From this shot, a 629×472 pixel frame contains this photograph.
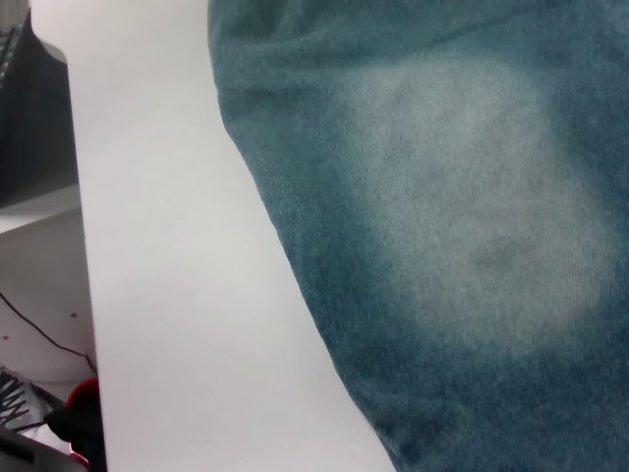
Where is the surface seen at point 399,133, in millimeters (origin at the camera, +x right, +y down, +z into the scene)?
(41, -55, 313)

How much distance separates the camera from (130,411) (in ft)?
0.90

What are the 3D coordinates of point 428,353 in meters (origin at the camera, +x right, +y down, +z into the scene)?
(0.045, 0.049, 0.250)

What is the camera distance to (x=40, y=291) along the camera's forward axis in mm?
876

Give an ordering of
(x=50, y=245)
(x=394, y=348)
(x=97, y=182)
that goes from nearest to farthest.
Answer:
(x=394, y=348) → (x=97, y=182) → (x=50, y=245)

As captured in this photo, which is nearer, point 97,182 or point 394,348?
point 394,348

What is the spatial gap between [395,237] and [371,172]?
0.04 metres

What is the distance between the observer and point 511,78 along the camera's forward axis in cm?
31.8

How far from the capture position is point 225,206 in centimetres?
33.0

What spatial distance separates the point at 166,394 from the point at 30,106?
576 millimetres

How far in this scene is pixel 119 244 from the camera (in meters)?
0.33

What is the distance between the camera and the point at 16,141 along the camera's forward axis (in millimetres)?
726

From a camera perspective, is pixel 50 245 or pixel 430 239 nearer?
pixel 430 239

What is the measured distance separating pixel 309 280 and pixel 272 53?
0.15 metres

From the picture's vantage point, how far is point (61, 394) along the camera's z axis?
1.14 meters

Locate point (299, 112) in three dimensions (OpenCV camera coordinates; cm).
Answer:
(-1.2, -6.9, 33.0)

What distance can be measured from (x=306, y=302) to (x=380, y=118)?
11.2cm

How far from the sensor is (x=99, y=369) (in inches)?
11.46

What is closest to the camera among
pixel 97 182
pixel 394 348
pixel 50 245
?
pixel 394 348

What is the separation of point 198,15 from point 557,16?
0.24m

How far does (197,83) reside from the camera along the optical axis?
396 millimetres

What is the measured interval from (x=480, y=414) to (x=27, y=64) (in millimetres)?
681
